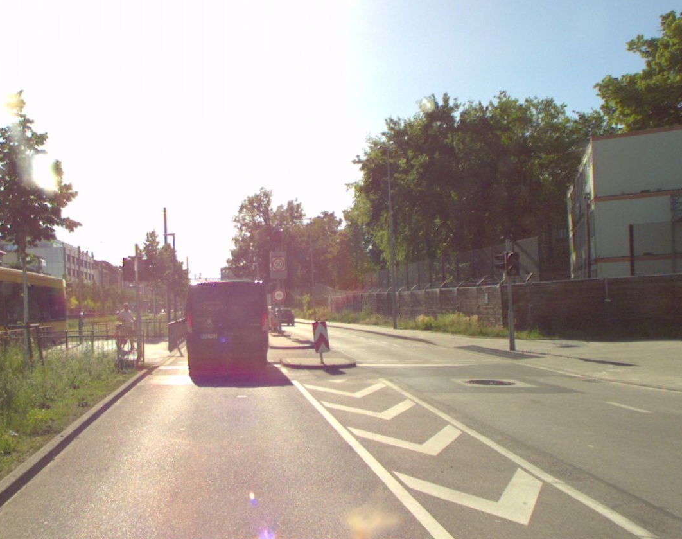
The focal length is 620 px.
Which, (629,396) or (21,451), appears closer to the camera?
(21,451)

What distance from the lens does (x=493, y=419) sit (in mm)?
8563

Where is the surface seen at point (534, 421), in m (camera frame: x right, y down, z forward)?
(2.37, 1.94, 8.58)

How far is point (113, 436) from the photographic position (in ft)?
22.4

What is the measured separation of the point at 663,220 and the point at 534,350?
14.7 m

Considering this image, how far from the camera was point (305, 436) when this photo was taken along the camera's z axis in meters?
7.22

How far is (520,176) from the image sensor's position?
4481 centimetres

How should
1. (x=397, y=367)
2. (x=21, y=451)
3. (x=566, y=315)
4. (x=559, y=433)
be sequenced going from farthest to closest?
1. (x=566, y=315)
2. (x=397, y=367)
3. (x=559, y=433)
4. (x=21, y=451)

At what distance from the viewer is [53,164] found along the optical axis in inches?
516

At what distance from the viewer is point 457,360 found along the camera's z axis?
17554mm

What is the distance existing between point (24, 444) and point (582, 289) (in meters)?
22.6

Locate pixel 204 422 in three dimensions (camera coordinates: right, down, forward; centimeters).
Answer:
(-181, 197, 785)

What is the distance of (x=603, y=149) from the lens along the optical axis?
32073mm

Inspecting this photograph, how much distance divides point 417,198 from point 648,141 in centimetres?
1523

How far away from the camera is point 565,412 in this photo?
936cm

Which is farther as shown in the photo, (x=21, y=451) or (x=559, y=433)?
(x=559, y=433)

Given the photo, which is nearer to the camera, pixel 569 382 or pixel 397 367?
pixel 569 382

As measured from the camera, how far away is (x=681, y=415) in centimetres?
926

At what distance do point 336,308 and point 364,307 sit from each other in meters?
12.7

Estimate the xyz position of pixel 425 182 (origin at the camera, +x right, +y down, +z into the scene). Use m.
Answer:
(5.02, -5.54, 43.28)

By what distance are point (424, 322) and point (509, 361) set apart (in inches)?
582

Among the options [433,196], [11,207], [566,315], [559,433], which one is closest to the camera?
[559,433]

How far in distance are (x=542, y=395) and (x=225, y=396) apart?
526cm
